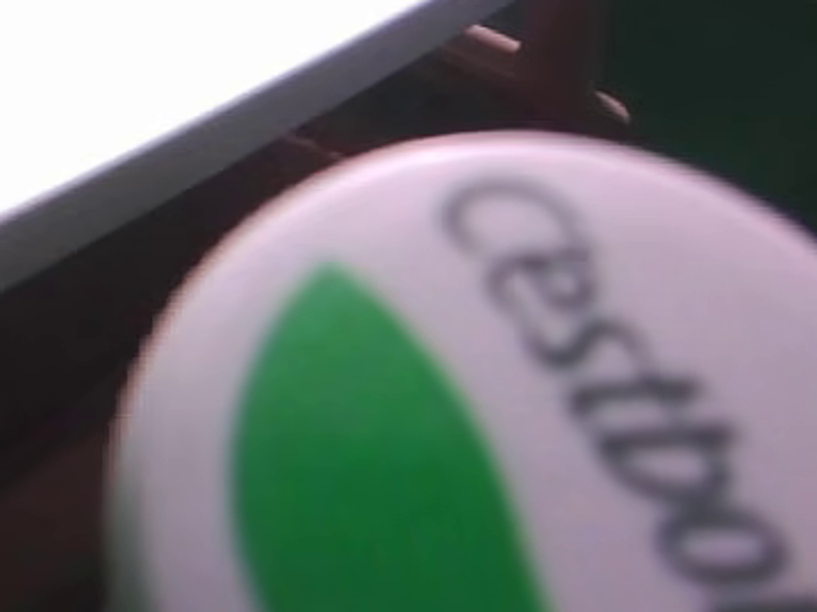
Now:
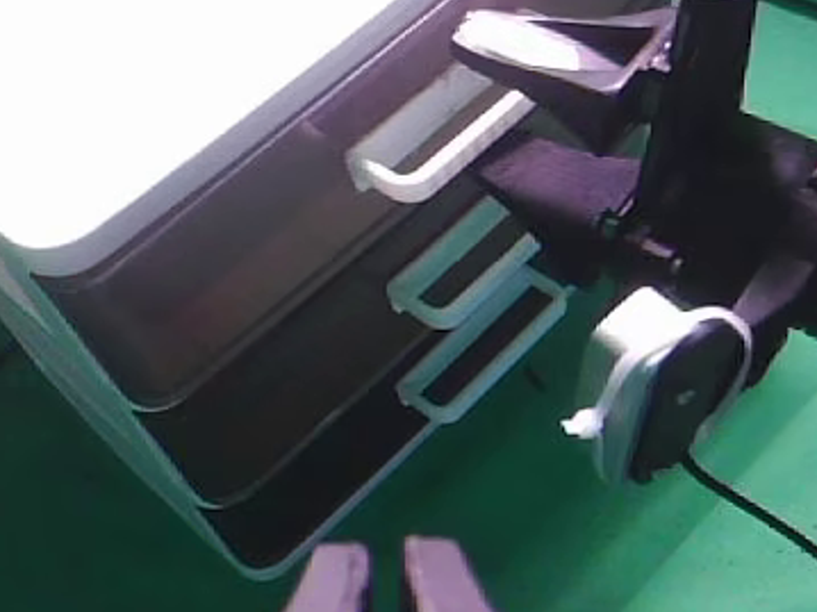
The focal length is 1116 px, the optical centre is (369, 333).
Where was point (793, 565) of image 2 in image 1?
out of view
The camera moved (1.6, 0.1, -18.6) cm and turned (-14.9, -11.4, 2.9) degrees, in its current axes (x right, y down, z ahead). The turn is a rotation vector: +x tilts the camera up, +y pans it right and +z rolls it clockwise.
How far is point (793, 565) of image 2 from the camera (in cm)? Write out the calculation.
Same point in image 1: out of view, so can't triangulate
Depth by eye ~ 56.8 cm
